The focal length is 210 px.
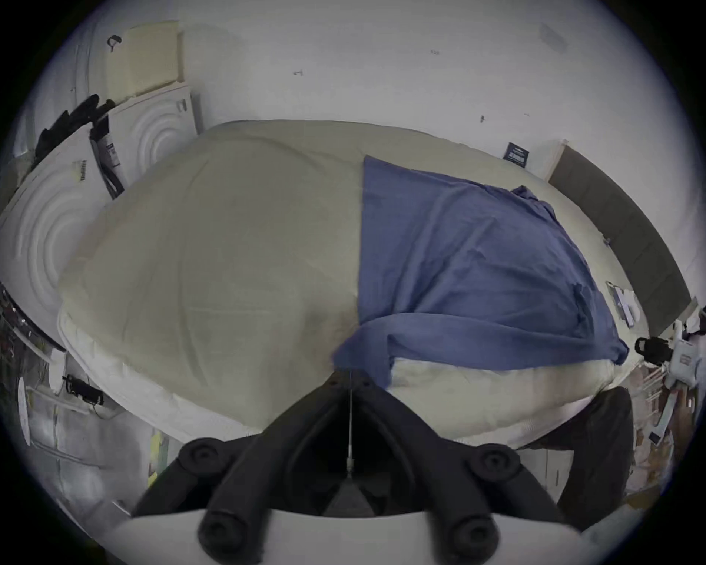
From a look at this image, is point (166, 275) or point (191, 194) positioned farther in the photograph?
point (191, 194)

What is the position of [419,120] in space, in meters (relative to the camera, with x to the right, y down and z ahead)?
(0.340, -0.831, 0.835)

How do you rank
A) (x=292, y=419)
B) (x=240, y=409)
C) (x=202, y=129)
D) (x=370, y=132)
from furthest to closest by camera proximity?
(x=202, y=129) → (x=370, y=132) → (x=240, y=409) → (x=292, y=419)

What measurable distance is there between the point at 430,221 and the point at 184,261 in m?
0.37

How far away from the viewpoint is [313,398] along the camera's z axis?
3.14 inches

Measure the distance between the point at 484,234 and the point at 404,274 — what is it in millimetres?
182

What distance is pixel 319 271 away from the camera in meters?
0.24

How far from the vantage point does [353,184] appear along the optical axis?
37.1cm

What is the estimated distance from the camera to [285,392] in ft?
0.55

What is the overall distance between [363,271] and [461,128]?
114.9 centimetres

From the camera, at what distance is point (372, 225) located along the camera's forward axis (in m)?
0.30

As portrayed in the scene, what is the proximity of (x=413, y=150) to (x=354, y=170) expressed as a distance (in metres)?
0.32

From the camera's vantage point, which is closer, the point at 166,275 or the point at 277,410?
the point at 277,410

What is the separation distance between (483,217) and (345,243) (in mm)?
276

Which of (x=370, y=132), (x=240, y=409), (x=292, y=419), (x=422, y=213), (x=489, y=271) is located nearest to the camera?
(x=292, y=419)

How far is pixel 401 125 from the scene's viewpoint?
2.845 ft

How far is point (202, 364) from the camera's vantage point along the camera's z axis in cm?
16.7

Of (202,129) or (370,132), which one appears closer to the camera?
(370,132)

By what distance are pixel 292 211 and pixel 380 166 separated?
0.24 meters

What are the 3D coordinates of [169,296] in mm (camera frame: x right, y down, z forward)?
(-231, 18, 199)

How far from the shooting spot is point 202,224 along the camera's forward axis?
0.912 feet

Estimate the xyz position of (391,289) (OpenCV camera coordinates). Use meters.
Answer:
(0.045, 0.008, 0.243)

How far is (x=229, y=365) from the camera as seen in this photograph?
0.17 meters
